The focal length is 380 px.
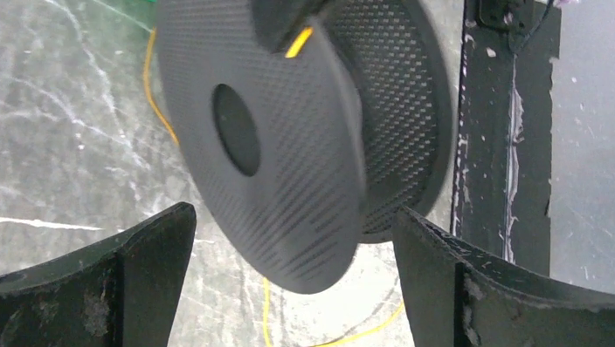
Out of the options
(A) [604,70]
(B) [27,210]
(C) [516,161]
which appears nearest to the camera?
(B) [27,210]

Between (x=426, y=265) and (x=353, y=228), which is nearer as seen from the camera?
(x=426, y=265)

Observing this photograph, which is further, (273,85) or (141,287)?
(273,85)

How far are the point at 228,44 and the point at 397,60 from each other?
8.3cm

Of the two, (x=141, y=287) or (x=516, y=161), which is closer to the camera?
(x=141, y=287)

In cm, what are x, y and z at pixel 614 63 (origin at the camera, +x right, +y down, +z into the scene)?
(37.9, -13.6, 45.7)

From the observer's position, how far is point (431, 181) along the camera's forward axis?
0.644 ft

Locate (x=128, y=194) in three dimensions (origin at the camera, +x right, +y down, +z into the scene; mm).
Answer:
(-159, 19, 334)

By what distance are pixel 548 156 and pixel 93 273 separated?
1.536 ft

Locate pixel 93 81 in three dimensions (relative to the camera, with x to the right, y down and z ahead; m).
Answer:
(-0.194, -0.084, 0.338)

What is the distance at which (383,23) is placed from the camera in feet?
0.602

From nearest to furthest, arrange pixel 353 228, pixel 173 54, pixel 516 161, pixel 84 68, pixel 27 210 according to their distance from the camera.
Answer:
pixel 353 228
pixel 173 54
pixel 27 210
pixel 84 68
pixel 516 161

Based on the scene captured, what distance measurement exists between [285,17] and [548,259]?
0.416m

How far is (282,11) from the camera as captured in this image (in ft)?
0.415

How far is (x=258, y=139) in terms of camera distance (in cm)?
19.7

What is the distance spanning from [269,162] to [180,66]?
0.096 m

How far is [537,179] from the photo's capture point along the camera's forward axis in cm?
41.6

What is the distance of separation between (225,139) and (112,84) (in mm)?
184

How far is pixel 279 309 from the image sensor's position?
0.350 metres

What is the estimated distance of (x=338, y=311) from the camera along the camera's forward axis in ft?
1.183

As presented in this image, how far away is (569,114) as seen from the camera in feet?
1.427

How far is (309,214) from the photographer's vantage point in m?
0.176

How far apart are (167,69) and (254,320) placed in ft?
0.752
